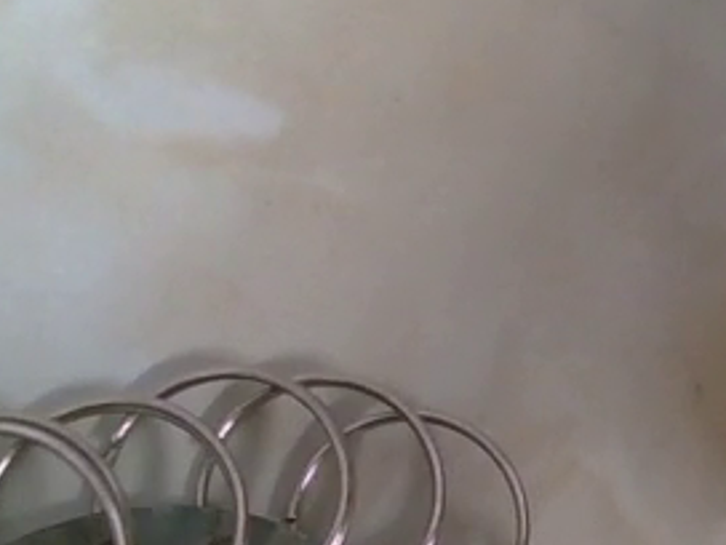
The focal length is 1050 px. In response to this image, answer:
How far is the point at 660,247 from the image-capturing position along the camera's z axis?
4.70 inches

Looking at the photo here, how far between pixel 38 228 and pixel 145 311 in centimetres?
1.2

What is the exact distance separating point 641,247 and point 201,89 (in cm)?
5.1

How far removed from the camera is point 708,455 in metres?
0.115

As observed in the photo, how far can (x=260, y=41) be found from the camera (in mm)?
110

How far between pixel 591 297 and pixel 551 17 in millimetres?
33

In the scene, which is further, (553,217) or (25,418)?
(553,217)

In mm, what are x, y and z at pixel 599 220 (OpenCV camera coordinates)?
(27, -6, 118)

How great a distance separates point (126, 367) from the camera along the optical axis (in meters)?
0.099

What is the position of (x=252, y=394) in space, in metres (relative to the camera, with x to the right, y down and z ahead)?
(-0.010, 0.012, 0.102)

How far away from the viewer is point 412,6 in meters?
0.116

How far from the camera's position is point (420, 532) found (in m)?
0.103

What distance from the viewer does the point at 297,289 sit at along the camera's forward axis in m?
0.105

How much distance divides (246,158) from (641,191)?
0.045m

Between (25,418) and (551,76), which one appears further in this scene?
(551,76)

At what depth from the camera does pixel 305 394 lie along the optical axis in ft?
0.335

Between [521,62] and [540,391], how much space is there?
37 mm

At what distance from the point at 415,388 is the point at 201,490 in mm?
23

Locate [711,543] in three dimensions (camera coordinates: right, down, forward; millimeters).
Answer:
(39, 31, 113)

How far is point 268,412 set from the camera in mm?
102
